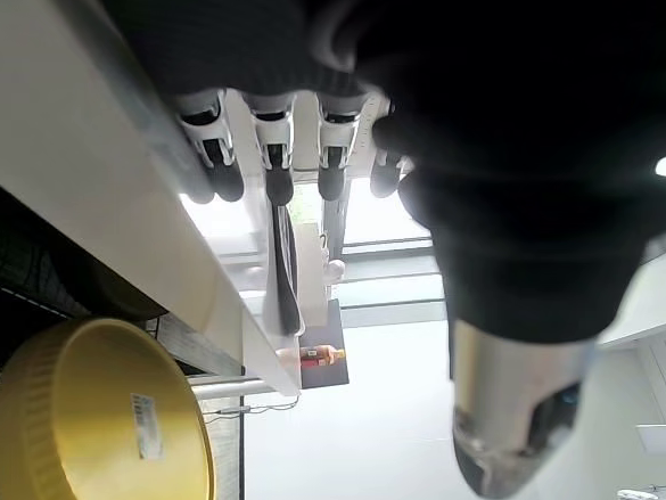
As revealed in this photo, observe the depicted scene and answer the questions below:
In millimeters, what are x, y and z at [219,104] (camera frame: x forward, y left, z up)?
(111, 35, 44)

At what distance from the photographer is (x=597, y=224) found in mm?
52

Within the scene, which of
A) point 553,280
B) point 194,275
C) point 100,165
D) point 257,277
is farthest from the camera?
point 257,277

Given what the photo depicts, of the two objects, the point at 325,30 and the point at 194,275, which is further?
the point at 194,275

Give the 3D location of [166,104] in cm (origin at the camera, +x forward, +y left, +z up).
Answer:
(10.2, 4.7, 4.1)

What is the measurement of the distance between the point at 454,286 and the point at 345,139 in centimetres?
8.6

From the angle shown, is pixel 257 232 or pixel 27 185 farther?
pixel 257 232

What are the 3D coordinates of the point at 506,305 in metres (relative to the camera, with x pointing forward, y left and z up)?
(0.061, -0.029, -0.010)

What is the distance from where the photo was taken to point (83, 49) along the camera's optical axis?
7.0 centimetres

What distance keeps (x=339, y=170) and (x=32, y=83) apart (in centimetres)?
10.7

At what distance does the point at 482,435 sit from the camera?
0.075 metres

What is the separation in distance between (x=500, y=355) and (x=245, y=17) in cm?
7.7

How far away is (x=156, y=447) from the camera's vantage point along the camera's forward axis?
0.936ft

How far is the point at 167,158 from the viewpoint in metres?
0.102

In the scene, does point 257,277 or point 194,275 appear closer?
point 194,275

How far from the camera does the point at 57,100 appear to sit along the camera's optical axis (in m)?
0.071

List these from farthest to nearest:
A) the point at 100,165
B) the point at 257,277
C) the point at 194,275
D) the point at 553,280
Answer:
the point at 257,277, the point at 194,275, the point at 100,165, the point at 553,280

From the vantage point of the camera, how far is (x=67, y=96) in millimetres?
72

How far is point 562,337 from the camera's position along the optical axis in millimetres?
61

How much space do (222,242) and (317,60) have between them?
0.108 meters

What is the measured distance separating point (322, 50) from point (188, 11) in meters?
0.025

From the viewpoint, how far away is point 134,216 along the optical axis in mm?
98

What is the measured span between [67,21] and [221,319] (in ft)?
0.500
